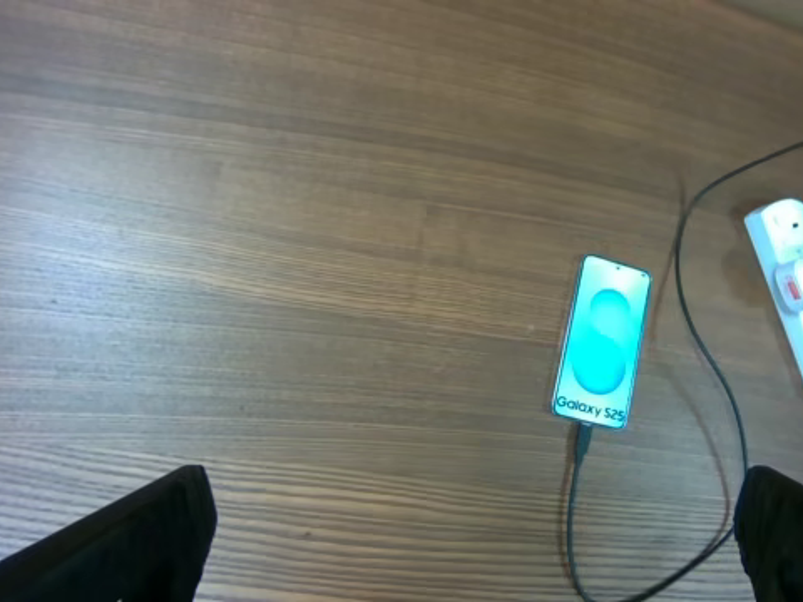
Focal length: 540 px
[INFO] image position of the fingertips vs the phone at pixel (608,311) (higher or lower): lower
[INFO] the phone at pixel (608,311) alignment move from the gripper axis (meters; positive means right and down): +0.113, +0.150
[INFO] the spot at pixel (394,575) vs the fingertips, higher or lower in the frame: lower
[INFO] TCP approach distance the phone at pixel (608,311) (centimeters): 36.4
